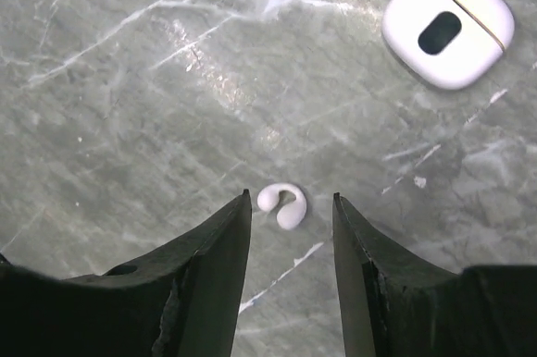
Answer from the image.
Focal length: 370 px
Query: Would the gripper's fingertips stop short of the white charging case near (447,25) on a forward move of 1.4 in?
A: Yes B: No
Result: A: Yes
Query: Which lateral side of the fingertips, as seen in the photo, is the white charging case near (447,25) on?
A: left B: right
Result: B: right
Query: Toward which side of the frame must the white charging case near (447,25) be moved to get to the white earbud? Choose left or right.
A: right B: left
Result: B: left
Query: Moving the white charging case near (447,25) toward the white earbud: up or down, as seen in the picture?
A: up B: down
Result: B: down
Query: Would a 0.59 in advance along the gripper axis leave the fingertips short of the level of the white earbud?
A: Yes B: No
Result: A: Yes
